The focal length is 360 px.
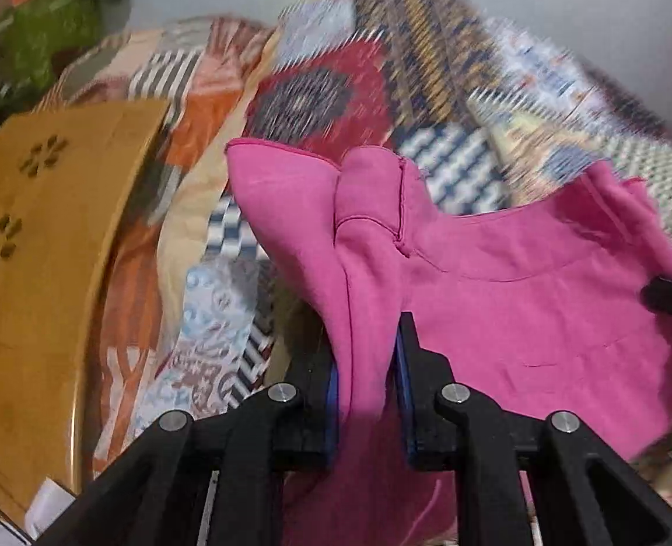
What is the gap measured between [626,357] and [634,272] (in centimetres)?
5.0

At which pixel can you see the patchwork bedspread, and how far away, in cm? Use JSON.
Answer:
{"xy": [427, 51], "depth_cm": 34.4}

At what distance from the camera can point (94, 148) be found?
343mm

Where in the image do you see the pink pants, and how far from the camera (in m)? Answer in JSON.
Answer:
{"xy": [514, 290], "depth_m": 0.159}

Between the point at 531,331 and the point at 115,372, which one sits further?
the point at 115,372

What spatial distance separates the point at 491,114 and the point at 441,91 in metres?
0.057

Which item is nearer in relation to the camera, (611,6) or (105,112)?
(105,112)

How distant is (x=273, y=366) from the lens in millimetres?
161

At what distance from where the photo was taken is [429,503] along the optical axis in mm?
98

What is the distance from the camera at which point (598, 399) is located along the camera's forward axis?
12.8 cm

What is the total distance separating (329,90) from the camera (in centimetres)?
33.3

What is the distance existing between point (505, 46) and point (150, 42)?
635 mm

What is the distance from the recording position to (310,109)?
0.329 m

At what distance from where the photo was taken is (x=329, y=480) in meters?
0.098

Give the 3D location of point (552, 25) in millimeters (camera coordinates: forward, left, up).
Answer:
(991, -856, 979)

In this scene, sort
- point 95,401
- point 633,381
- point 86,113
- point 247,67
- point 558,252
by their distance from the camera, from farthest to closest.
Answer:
point 247,67, point 86,113, point 95,401, point 558,252, point 633,381

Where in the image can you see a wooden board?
(18, 255)

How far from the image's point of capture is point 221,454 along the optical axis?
71mm

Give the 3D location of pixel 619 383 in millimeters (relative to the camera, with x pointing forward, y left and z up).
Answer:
(128, -134, -59)

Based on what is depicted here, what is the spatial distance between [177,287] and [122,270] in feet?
0.393
